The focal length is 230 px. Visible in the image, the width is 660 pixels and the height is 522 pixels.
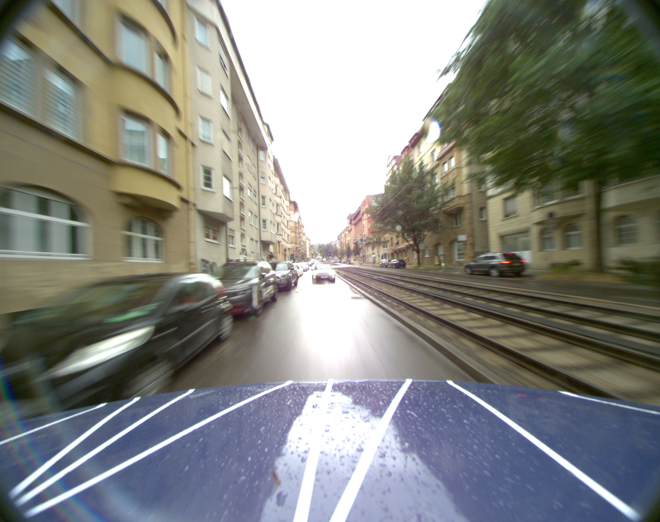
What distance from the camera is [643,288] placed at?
28.6 ft

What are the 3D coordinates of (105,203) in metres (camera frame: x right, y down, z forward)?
(-6.92, -1.83, 7.10)

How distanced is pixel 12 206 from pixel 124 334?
608 cm

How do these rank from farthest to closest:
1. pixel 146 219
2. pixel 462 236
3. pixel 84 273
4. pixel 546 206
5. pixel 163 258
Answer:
pixel 462 236, pixel 546 206, pixel 163 258, pixel 146 219, pixel 84 273

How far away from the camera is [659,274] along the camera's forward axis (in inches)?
334

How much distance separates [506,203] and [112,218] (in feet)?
85.7

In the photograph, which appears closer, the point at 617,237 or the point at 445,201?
the point at 617,237

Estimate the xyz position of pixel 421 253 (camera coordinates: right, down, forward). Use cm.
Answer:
(1443, -167, 3706)

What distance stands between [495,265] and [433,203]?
10.1 metres

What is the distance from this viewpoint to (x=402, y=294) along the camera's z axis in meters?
11.0

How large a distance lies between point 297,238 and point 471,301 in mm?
65404

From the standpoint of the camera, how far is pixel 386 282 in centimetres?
1627

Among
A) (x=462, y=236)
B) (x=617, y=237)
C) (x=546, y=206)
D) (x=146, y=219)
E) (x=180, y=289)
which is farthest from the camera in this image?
(x=462, y=236)

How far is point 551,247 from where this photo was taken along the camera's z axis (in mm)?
16768

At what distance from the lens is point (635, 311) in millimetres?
5875

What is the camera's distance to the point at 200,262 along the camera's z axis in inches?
499

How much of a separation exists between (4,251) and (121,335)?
5674 millimetres

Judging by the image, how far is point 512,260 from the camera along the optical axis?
15.1m

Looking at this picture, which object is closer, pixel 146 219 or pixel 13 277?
pixel 13 277

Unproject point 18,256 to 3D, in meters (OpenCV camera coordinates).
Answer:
(-6.88, -0.15, 5.10)

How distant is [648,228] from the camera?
38.2 ft

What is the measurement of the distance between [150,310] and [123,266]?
6145 millimetres

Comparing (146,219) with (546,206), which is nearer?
(146,219)
